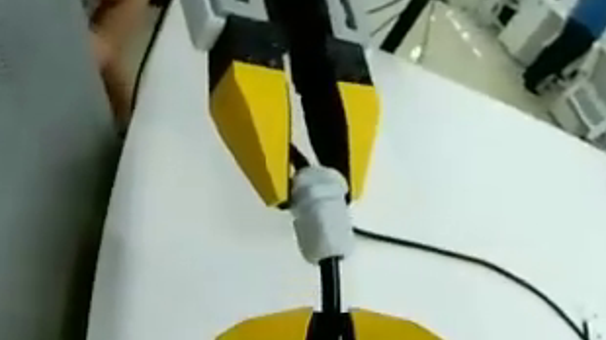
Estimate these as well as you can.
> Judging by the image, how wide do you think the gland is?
0.7 in
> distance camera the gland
5.3 in
